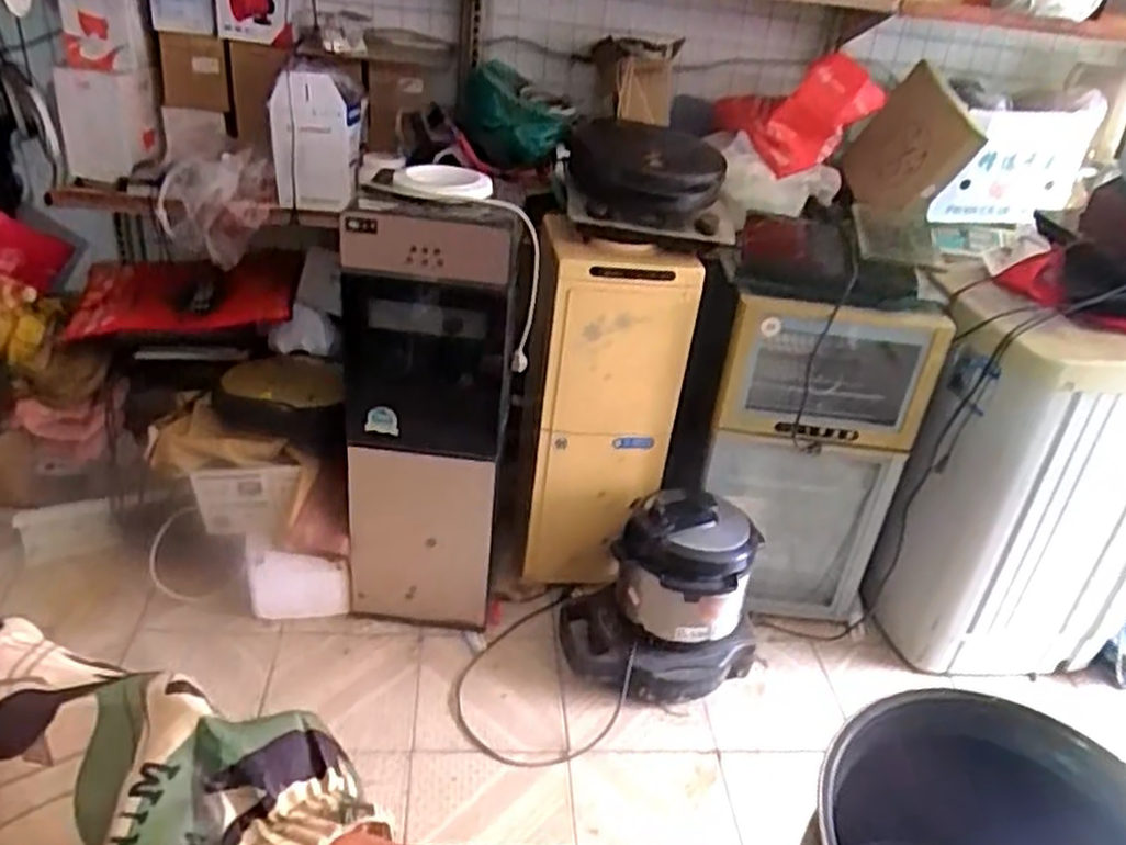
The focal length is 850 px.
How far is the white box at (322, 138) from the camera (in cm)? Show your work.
Edge pixels: (314, 67), (314, 211)
Physical span ≈ 28.3 cm
Apparent span = 211 - 67 = 144 px
Depth = focal length · physical span / apparent span = 850 · 28.3 / 144 = 167.0 cm
